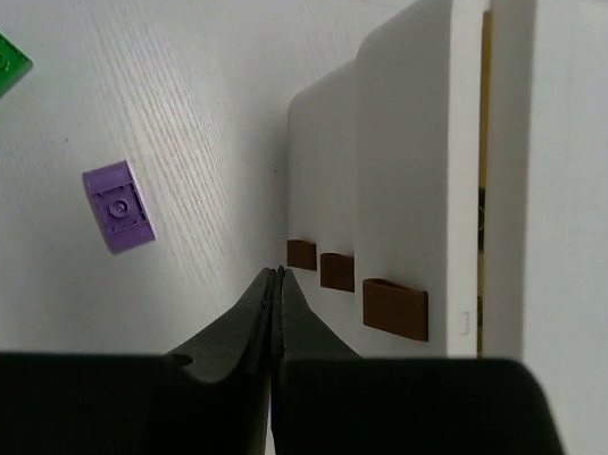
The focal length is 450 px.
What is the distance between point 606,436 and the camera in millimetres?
183

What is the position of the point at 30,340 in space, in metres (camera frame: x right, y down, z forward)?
(-0.199, 0.083, 0.316)

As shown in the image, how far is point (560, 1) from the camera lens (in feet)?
0.484

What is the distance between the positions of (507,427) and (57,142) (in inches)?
13.76

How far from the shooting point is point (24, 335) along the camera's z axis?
1.032ft

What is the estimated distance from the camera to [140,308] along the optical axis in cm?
34.2

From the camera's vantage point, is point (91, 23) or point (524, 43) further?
point (91, 23)

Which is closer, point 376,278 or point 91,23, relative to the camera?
point 376,278

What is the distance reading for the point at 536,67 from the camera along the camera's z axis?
146 mm

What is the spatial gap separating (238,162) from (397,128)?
0.200m

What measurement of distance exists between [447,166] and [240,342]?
0.097 meters

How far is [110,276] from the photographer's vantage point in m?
0.333

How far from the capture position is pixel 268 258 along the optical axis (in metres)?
0.376

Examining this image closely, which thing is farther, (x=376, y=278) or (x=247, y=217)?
(x=247, y=217)

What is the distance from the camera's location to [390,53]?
196 mm

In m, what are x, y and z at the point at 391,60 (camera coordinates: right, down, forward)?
(0.038, -0.073, 0.194)

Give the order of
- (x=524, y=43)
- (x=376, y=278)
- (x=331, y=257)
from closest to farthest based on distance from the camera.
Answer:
(x=524, y=43)
(x=376, y=278)
(x=331, y=257)

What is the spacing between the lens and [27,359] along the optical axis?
1.31 inches

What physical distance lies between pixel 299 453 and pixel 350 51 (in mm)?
397

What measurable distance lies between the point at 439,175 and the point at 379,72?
76mm

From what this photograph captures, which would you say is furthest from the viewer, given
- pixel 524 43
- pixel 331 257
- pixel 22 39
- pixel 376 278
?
pixel 22 39

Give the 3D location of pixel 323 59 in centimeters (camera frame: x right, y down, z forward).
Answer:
(1.6, -14.3, 37.9)

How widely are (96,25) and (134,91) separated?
0.171ft
